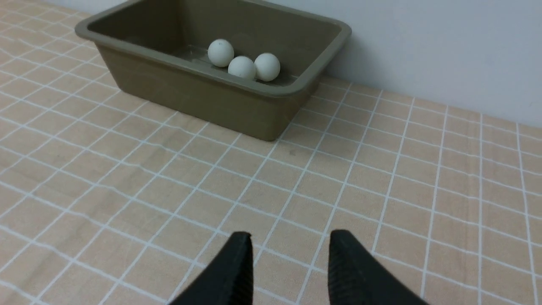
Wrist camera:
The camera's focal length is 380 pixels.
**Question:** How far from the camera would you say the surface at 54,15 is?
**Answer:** Roughly 74.1 centimeters

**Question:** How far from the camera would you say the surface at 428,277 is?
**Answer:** Roughly 34.9 centimeters

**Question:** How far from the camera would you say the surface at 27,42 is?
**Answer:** Roughly 64.7 centimeters

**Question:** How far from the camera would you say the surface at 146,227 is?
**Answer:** Roughly 37.1 centimeters

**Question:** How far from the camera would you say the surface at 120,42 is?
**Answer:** Roughly 45.8 centimeters

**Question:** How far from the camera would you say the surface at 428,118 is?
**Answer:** Roughly 55.1 centimeters

